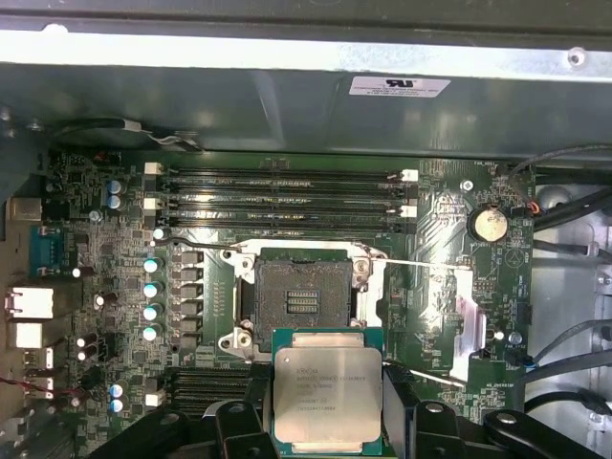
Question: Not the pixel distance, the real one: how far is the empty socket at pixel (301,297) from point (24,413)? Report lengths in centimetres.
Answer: 17.3

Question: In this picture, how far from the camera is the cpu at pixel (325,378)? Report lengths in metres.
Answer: 0.146

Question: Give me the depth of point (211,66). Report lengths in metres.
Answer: 0.084

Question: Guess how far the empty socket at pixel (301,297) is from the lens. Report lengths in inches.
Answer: 9.2

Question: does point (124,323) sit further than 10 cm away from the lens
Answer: yes

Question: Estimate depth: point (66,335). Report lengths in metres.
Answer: 0.230

